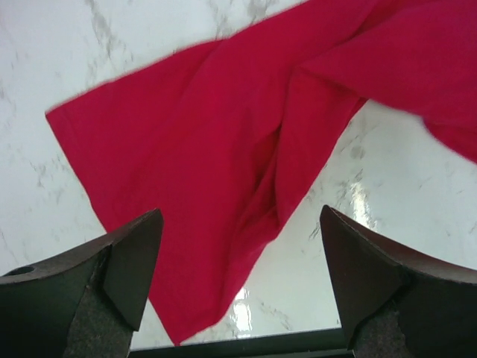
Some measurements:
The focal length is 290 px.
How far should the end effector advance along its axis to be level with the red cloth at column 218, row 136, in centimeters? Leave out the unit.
14.5

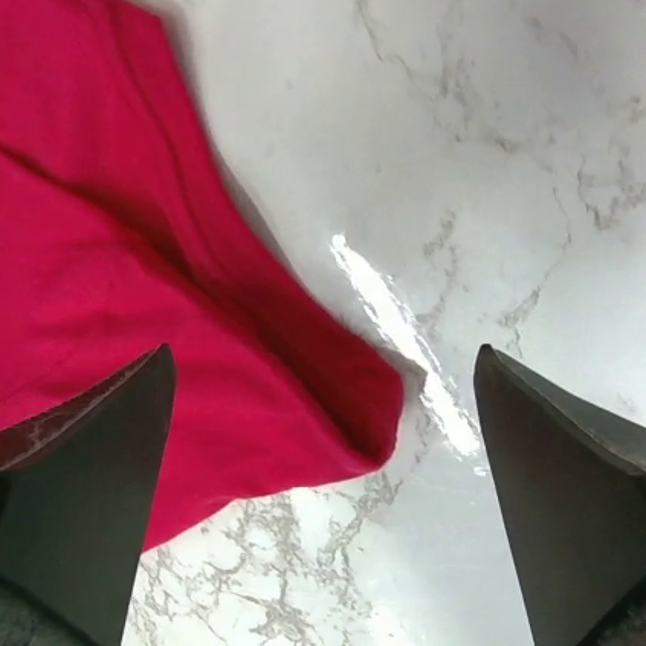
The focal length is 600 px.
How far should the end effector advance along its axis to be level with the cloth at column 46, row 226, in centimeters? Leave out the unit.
9.1

